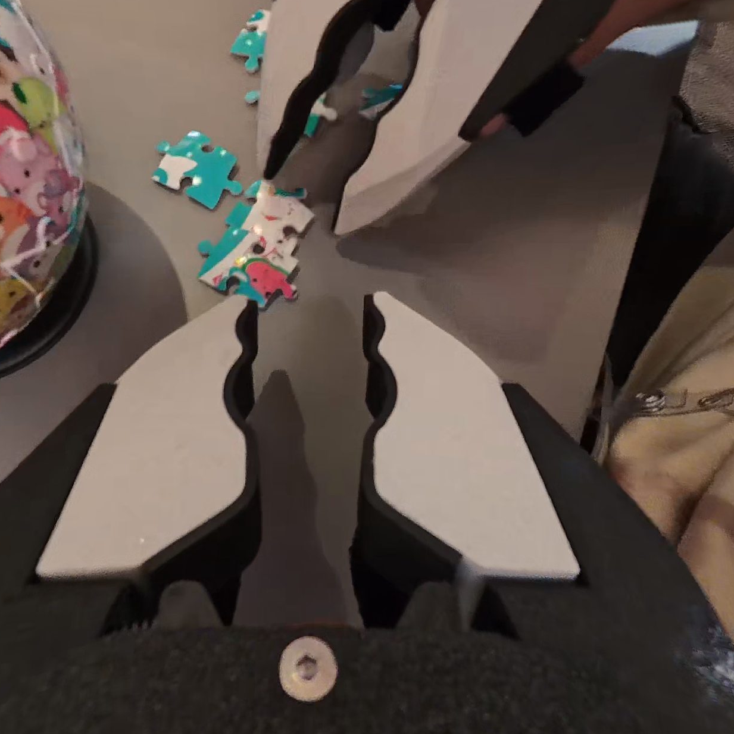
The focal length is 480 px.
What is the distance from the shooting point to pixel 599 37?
0.151 m

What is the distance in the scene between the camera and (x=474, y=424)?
0.088m

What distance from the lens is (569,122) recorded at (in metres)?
0.219

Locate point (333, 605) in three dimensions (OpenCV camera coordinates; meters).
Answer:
(-0.012, 0.074, 0.155)

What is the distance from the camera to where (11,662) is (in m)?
0.051

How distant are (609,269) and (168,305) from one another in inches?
6.82

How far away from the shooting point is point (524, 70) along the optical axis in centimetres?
13.0

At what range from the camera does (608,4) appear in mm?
120

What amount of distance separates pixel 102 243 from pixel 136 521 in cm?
14.5

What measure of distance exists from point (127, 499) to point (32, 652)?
0.021 metres

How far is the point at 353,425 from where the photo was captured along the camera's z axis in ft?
0.558

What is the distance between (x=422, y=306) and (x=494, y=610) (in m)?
0.132

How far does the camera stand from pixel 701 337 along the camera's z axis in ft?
0.861

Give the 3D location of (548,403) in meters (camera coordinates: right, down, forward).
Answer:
(0.063, 0.012, 0.183)

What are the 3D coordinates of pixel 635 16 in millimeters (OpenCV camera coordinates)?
(81, -109, 151)

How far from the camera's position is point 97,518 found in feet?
0.215
